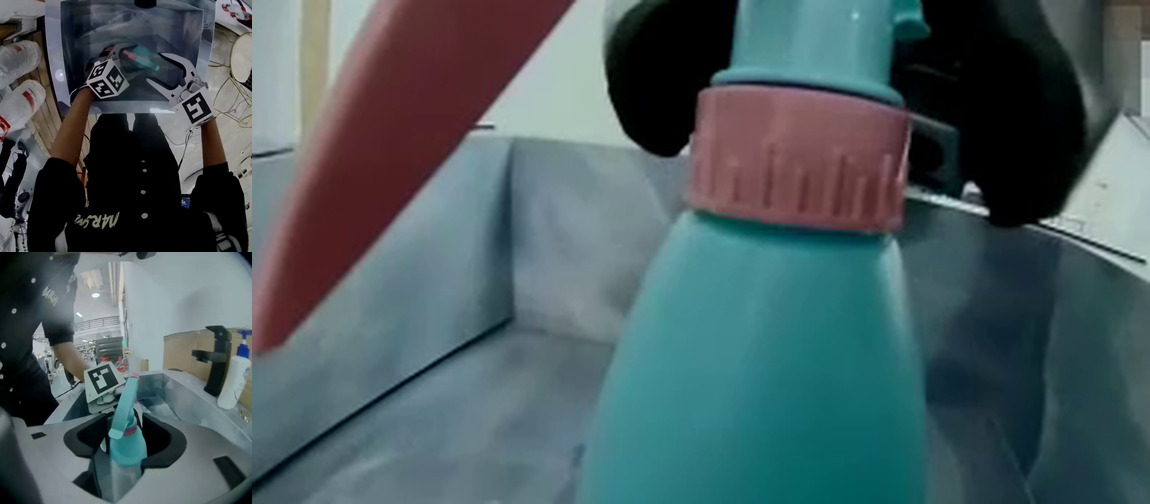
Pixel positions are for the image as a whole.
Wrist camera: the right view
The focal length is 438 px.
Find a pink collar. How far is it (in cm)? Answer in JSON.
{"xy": [795, 156], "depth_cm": 5.5}
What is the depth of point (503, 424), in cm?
20.3
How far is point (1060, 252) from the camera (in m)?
0.217
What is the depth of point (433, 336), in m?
0.228
